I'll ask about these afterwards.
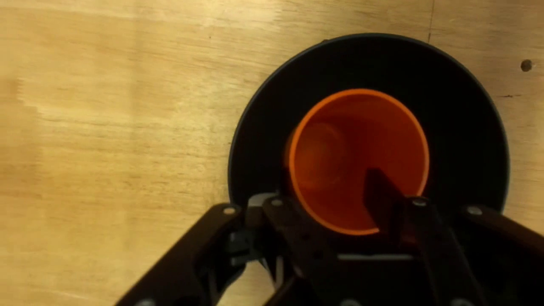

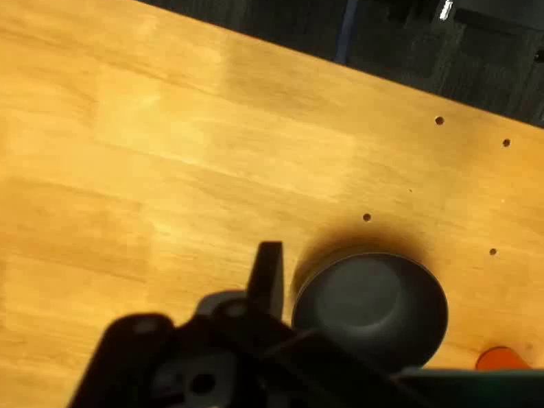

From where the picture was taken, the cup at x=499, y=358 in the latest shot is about 60.3 centimetres away.
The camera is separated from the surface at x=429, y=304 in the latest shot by 56.5 centimetres.
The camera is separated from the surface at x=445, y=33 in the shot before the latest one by 25.1 centimetres.
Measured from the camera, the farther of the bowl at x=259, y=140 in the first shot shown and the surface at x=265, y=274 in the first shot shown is the surface at x=265, y=274 in the first shot shown.
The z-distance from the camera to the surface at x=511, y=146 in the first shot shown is 25.7 centimetres.
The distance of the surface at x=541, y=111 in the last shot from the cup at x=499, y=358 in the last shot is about 98.7 centimetres.
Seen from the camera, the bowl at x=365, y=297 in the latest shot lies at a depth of 59.4 centimetres.
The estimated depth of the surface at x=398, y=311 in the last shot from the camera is 59.7 centimetres.
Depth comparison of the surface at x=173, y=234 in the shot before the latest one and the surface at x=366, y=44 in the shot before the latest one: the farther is the surface at x=173, y=234 in the shot before the latest one.
